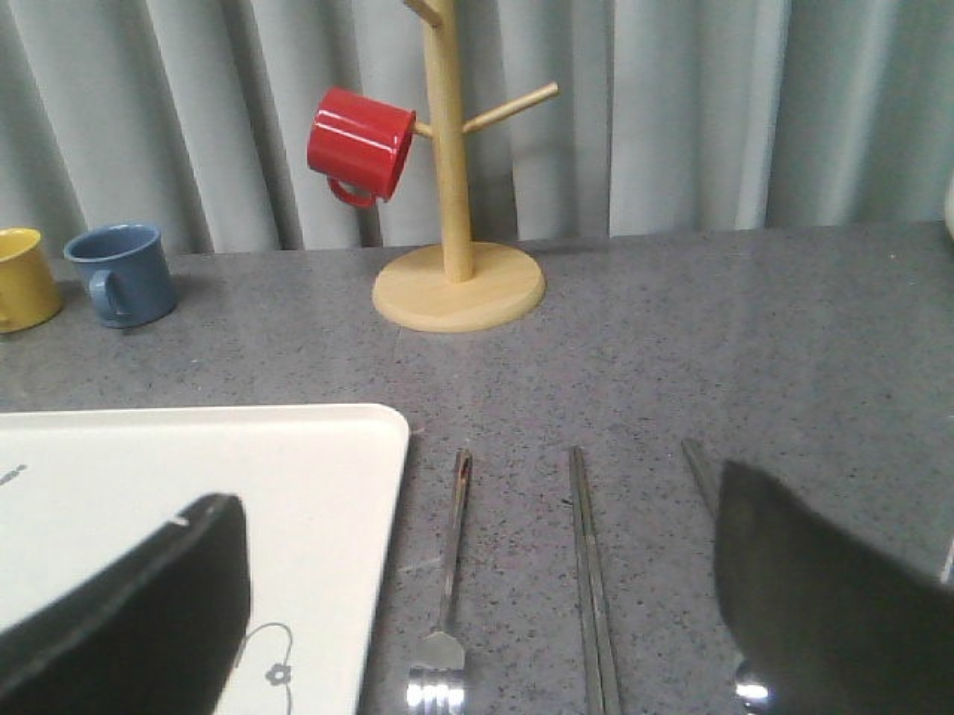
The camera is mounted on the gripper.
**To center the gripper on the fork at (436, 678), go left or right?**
left

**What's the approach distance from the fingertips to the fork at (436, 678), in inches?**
6.2

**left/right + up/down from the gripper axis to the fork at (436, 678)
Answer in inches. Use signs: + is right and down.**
-0.8, 7.3

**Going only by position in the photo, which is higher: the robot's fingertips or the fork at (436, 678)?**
the robot's fingertips

